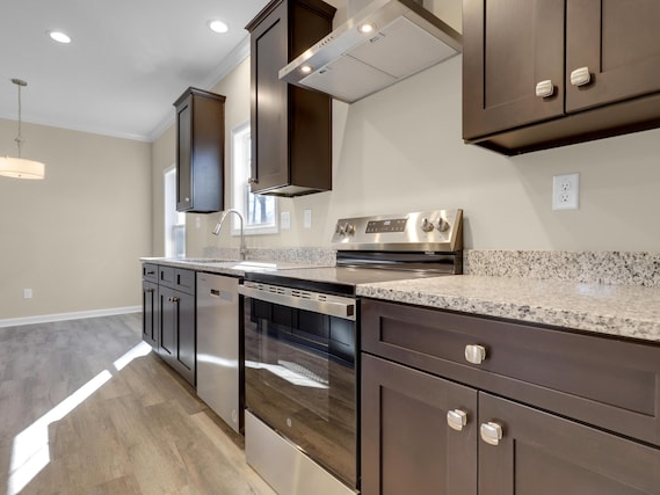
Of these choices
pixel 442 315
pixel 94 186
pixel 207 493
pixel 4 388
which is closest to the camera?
pixel 442 315

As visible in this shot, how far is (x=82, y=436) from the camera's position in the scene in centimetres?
191

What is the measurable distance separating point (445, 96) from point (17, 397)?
3.22 metres

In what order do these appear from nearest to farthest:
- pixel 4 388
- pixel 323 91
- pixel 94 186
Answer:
pixel 323 91 → pixel 4 388 → pixel 94 186

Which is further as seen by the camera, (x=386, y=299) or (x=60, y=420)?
(x=60, y=420)

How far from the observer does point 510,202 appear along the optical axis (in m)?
1.33

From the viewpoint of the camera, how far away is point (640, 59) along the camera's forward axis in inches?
31.1

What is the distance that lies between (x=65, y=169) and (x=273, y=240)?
3992 millimetres

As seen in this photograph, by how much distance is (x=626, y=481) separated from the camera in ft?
1.97

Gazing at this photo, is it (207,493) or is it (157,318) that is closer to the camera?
(207,493)

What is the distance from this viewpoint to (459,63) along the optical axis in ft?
4.86

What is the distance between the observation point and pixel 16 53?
3117 mm

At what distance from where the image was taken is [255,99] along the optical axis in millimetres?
2330

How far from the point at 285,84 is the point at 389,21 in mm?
906

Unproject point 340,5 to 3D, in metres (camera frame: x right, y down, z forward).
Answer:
(0.06, -1.44, 2.12)

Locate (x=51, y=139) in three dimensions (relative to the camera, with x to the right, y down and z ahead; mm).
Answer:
(-3737, -1447, 4766)

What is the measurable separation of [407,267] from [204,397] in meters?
1.51

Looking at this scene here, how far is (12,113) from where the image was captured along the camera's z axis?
4.44 meters

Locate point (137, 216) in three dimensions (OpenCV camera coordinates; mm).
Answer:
(-2965, -482, 5473)

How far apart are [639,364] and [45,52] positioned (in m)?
4.34

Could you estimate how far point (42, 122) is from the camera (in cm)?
468

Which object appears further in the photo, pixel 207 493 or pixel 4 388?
pixel 4 388

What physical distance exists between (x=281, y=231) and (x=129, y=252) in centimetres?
387
